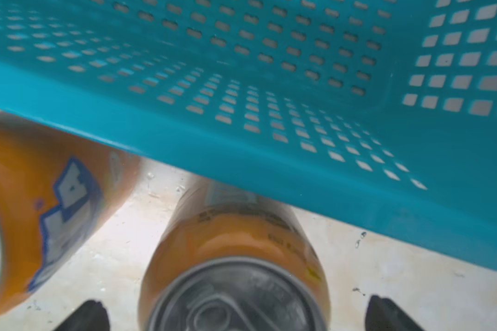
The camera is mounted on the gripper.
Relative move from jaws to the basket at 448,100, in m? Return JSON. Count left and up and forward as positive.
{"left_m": -0.103, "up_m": 0.030, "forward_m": 0.081}

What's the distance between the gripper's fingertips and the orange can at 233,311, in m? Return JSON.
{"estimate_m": 0.008}

